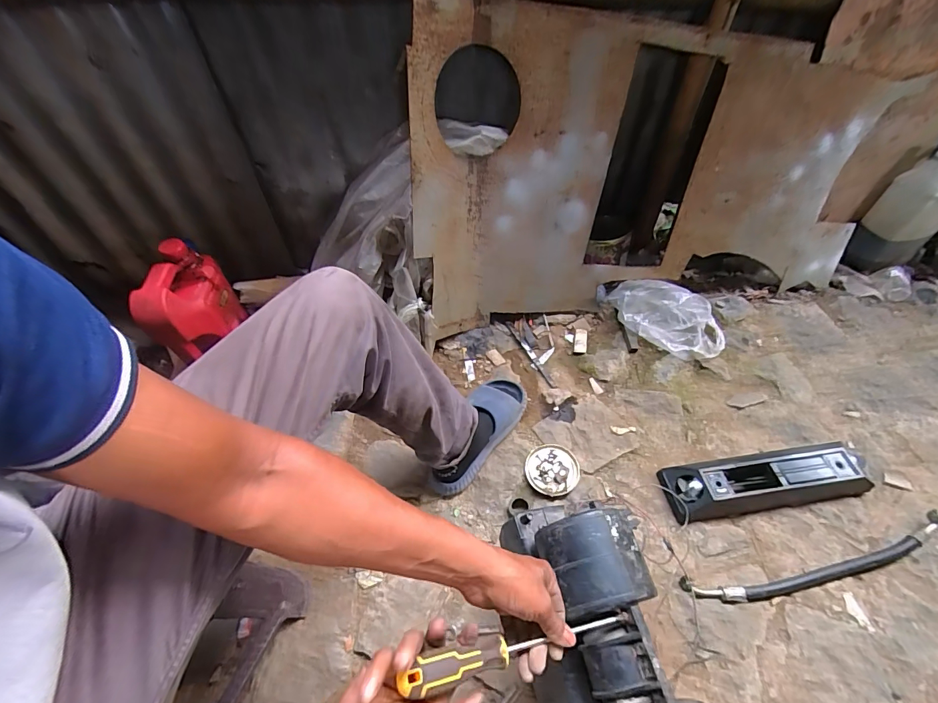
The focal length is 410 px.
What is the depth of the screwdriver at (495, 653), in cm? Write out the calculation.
Opposite edges: (401, 696), (620, 615)
True size across the view ≈ 24.0 cm
Size in the image = √((620 − 401)² + (696 − 615)²) = 233 px
Depth = focal length × true size / size in the image = 410 × 24.0 / 233 = 42.2 cm
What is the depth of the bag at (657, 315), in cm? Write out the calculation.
Opposite edges: (607, 293), (724, 348)
True size across the view ≈ 32.4 cm
Size in the image = √((724 − 607)² + (348 − 293)²) = 129 px
Depth = focal length × true size / size in the image = 410 × 32.4 / 129 = 103.0 cm
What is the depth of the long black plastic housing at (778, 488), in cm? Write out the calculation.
Opposite edges: (665, 497), (862, 466)
True size across the view ≈ 38.7 cm
Size in the image = √((862 − 665)² + (497 − 466)²) = 199 px
Depth = focal length × true size / size in the image = 410 × 38.7 / 199 = 79.7 cm
